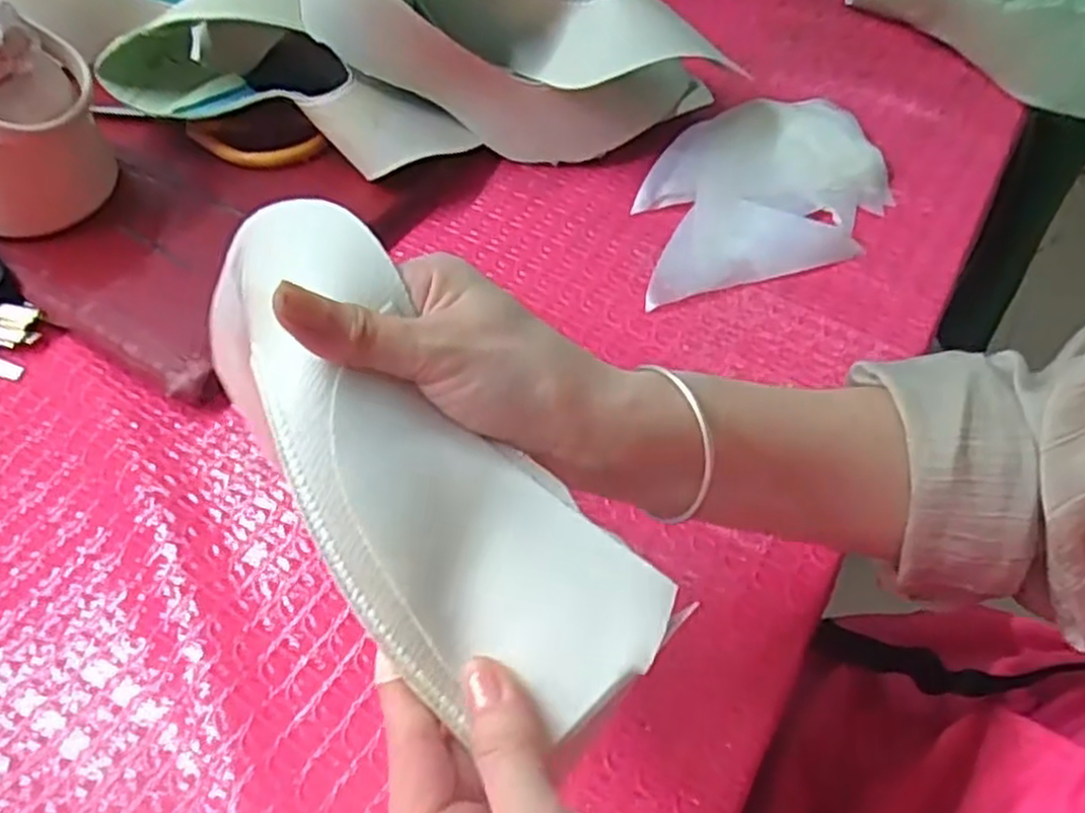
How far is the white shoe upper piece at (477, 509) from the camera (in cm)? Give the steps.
Edge pixels: (225, 256), (609, 705)
Actual span ≈ 18.2 cm
Span in pixels = √((609 − 225)² + (705 − 256)²) = 591 px
Focal length ≈ 790 px
Distance = focal length × actual span ÷ span in pixels = 790 × 18.2 ÷ 591 = 24.3 cm
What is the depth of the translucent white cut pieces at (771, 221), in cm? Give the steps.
Edge pixels: (630, 213), (878, 150)
Actual span ≈ 16.8 cm
Span in pixels = √((878 − 630)² + (213 − 150)²) = 256 px
Distance = focal length × actual span ÷ span in pixels = 790 × 16.8 ÷ 256 = 51.8 cm
